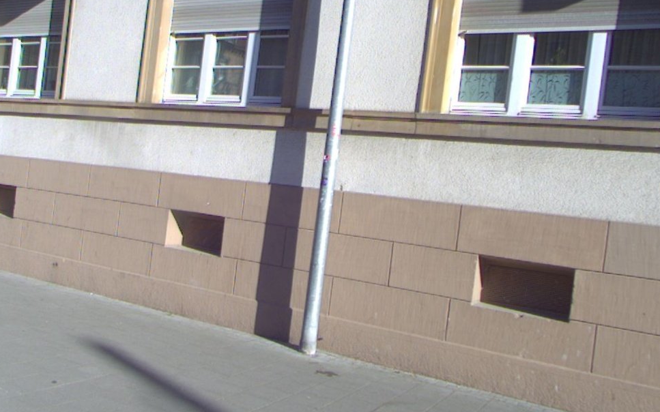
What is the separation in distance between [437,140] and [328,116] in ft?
3.82

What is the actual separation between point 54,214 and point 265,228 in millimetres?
3342

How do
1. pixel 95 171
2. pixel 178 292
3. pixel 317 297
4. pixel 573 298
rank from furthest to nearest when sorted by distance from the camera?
pixel 95 171 → pixel 178 292 → pixel 317 297 → pixel 573 298

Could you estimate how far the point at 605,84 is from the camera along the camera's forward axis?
612cm

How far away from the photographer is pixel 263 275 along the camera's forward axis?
7.21 m

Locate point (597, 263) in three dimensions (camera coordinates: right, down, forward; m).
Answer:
(2.18, 0.46, 5.81)

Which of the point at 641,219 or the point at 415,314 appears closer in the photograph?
the point at 641,219

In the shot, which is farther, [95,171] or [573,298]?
[95,171]

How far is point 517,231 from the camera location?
6100 mm

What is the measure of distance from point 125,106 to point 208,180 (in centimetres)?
157

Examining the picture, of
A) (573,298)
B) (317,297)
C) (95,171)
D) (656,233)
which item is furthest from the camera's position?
(95,171)

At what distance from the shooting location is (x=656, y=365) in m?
5.59

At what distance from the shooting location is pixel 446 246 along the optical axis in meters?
6.37

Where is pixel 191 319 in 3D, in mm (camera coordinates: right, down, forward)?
(-1579, 1241, 7487)

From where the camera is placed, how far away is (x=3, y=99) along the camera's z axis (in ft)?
30.3

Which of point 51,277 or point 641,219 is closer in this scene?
point 641,219

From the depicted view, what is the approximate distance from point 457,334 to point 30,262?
585 centimetres

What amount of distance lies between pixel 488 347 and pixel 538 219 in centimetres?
116

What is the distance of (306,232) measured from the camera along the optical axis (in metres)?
6.98

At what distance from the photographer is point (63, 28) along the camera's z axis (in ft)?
29.1

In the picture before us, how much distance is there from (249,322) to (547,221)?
10.4 feet

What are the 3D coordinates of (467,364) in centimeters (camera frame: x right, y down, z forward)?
(122, 137, 619)

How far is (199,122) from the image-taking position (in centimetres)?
765
